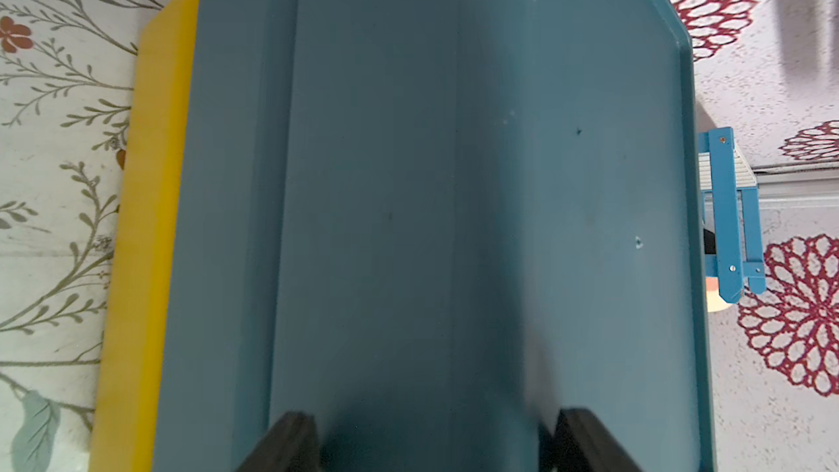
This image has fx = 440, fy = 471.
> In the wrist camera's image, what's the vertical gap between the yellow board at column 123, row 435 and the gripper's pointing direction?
down: 70 mm
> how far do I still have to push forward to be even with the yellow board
48 mm
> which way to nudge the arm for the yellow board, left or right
left
